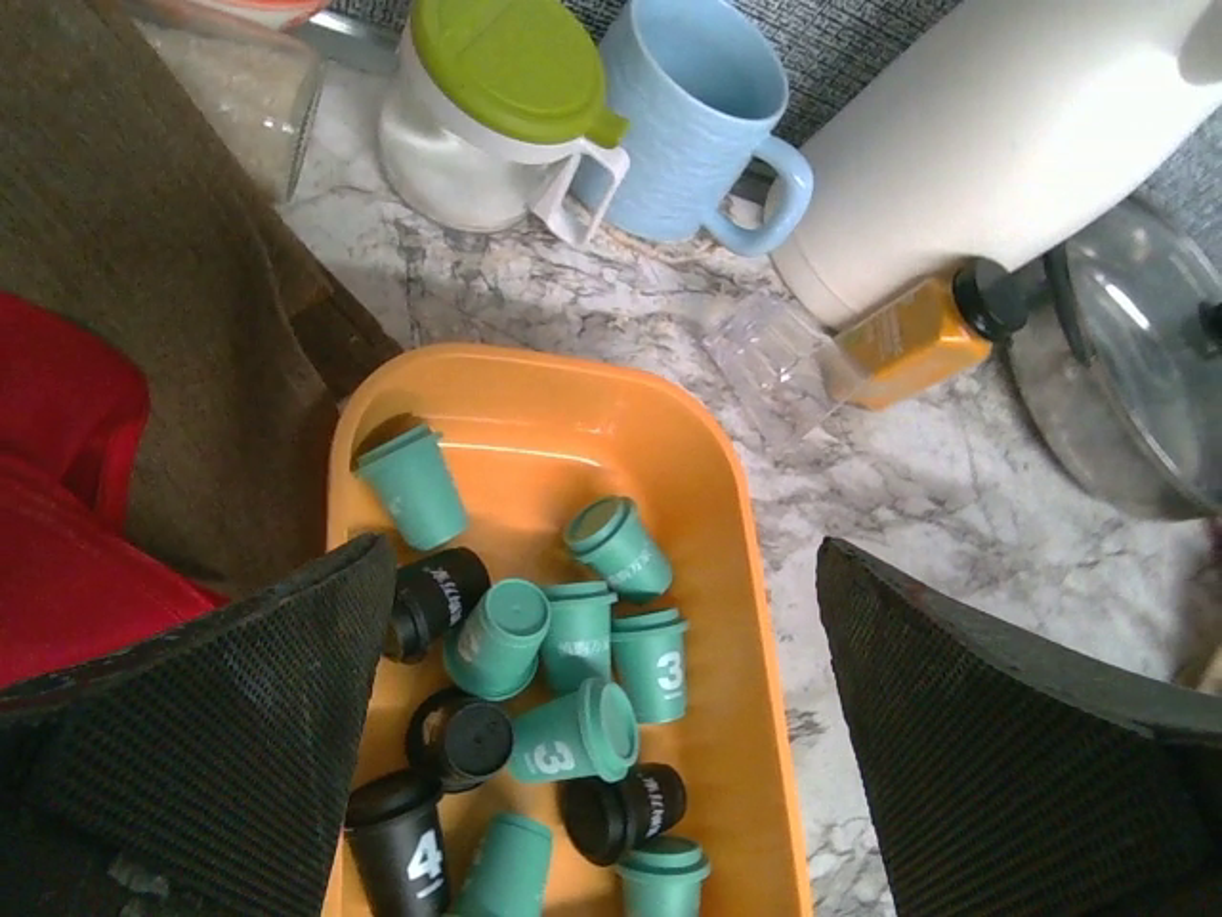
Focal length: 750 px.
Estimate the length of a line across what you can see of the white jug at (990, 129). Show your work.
Physical size ≈ 12.7 cm
Opposite edges: (917, 42), (1076, 230)
Size in pixels = √((1076 − 917)² + (230 − 42)²) = 246 px
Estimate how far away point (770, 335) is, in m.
0.412
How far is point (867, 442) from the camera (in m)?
0.456
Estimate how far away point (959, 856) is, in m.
0.088
